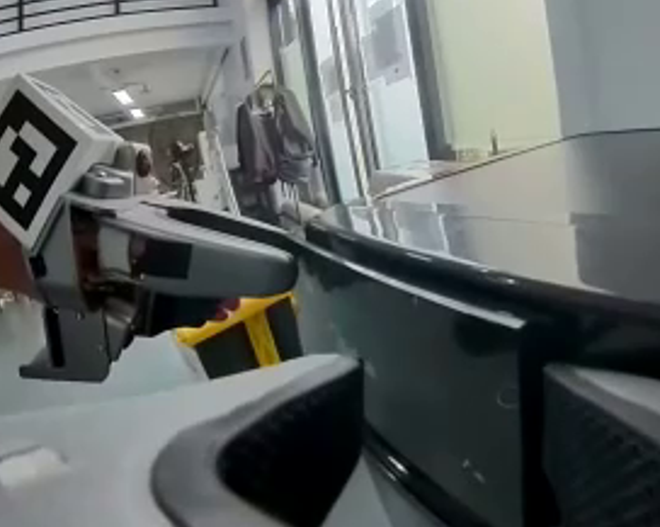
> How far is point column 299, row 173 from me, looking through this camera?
The depth is 300.4 cm.
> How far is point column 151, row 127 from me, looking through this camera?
The depth is 557.5 cm.
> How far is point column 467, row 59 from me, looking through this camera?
The depth is 137.5 cm.
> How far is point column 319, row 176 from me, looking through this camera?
The depth is 336.4 cm.
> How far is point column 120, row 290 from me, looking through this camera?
The depth is 23.7 cm.
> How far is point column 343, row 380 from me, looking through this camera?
The depth is 9.4 cm.
